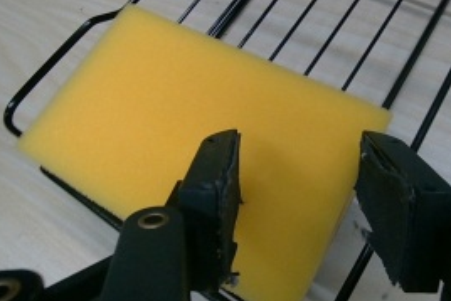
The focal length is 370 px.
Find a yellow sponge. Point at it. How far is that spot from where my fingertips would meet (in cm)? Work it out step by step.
Where the fingertips would meet: pixel (295, 158), depth ≈ 11.2 cm
Yellow sponge: pixel (164, 88), depth ≈ 14.1 cm
Ahead = object depth − fingertip depth = 14.1 − 11.2 = 2.9 cm
Right of the fingertips ≈ -4.8 cm
Down from the fingertips ≈ -2.6 cm
Straight-line distance = √(ahead² + right² + down²) = √(2.9² + (-4.8)² + (-2.6)²) = 6.2 cm
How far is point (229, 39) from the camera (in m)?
0.217
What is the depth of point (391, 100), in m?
0.186
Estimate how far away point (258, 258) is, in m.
0.113
